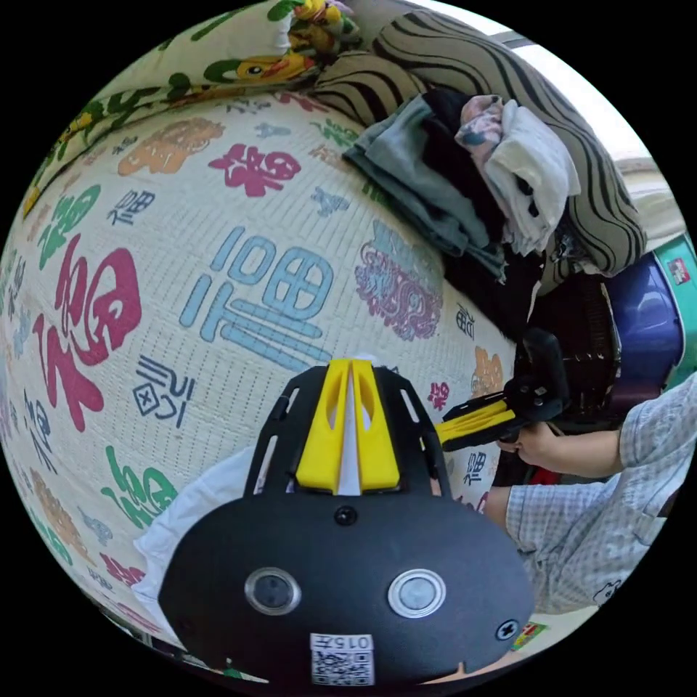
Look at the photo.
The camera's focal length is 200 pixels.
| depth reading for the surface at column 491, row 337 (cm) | 39.4 |
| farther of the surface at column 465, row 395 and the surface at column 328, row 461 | surface at column 465, row 395 |
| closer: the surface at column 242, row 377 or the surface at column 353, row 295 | surface at column 242, row 377 |
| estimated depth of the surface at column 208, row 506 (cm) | 13.7 |
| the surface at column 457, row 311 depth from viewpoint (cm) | 33.4 |
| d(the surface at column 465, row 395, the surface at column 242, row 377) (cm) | 33.9 |
